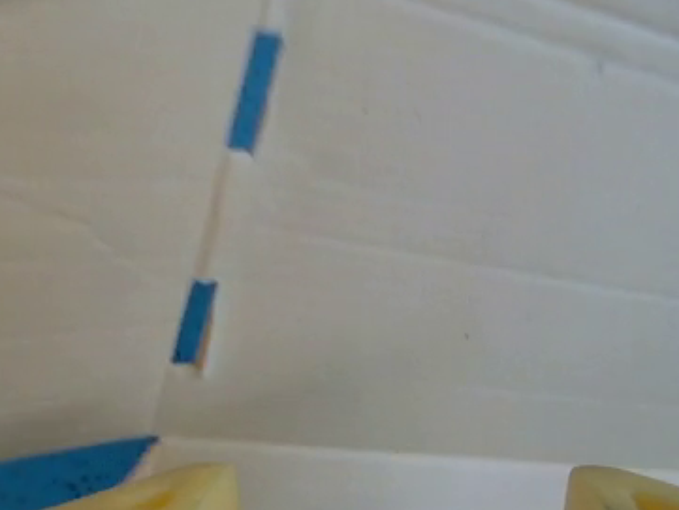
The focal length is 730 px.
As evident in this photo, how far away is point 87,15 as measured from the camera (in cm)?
9.6

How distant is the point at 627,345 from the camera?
149 millimetres

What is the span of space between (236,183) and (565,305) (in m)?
0.068

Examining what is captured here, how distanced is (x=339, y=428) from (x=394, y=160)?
0.058 meters

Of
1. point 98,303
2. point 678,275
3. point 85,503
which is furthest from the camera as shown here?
point 678,275

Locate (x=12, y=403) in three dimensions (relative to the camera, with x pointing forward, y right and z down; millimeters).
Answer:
(124, -53, 24)

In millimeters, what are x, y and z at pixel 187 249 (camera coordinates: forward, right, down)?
(121, -25, -1)

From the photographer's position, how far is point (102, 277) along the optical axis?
11.8 centimetres

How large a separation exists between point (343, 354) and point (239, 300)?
0.076ft

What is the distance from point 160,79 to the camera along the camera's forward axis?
0.104 metres

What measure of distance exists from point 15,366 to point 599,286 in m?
0.105

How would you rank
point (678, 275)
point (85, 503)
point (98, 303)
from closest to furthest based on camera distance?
1. point (85, 503)
2. point (98, 303)
3. point (678, 275)

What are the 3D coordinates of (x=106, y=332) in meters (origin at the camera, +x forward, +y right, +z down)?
(0.124, -0.038, 0.013)

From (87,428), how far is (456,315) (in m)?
0.069

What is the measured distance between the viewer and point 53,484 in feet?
0.735

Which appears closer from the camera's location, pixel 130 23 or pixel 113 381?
pixel 130 23

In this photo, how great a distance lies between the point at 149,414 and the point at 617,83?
3.99 inches

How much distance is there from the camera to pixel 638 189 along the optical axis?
0.131m

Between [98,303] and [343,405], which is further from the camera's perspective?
[343,405]

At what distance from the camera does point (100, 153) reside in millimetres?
107

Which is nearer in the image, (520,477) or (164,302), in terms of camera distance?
(164,302)

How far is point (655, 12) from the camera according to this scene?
0.115 meters

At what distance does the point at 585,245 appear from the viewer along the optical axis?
0.136 meters
